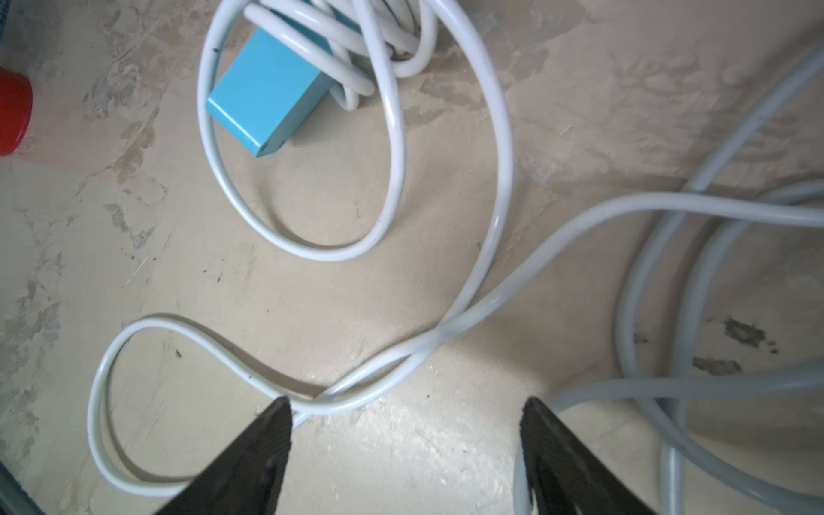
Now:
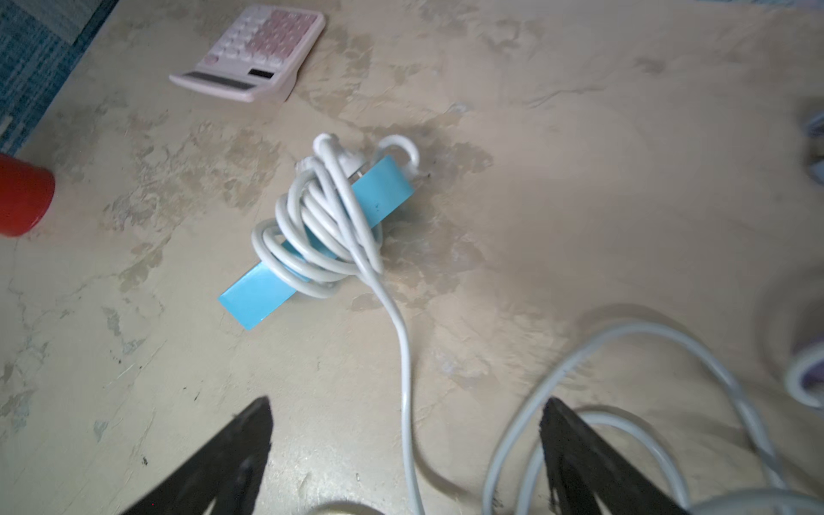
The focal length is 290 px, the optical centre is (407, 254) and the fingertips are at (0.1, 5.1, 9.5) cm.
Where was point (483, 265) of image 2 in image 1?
[584, 19]
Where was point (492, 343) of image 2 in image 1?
[611, 126]
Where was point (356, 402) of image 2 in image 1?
[414, 246]
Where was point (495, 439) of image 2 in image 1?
[627, 256]
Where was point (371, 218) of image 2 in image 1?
out of view
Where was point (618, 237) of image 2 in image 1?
out of view
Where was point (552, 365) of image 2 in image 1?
[720, 134]
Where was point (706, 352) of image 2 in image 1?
out of view
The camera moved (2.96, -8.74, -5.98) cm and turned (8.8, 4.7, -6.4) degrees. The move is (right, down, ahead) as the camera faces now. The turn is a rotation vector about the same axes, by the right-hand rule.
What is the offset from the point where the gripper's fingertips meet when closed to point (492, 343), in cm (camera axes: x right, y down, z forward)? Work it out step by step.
In image 1: (611, 126)
Lens distortion: small, but non-square pixels can throw off triangulation
Depth ≈ 21.9 cm
Right of the camera ≈ 6.4 cm
Down from the camera ≈ 6.2 cm
Offset = (right, down, depth) - fingertips = (6.4, 6.2, 21.9) - (0.1, 5.1, 9.5) = (6.3, 1.1, 12.4) cm
Between the fingers? no
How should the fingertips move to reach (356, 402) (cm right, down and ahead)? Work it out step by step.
In image 1: (414, 246)
Lens distortion: small, but non-square pixels can throw off triangulation
Depth ≈ 22.9 cm
Right of the camera ≈ -4.0 cm
Down from the camera ≈ 10.9 cm
Offset = (right, down, depth) - fingertips = (-4.0, 10.9, 22.9) - (0.1, 5.1, 9.5) = (-4.1, 5.8, 13.4) cm
Between the fingers? no
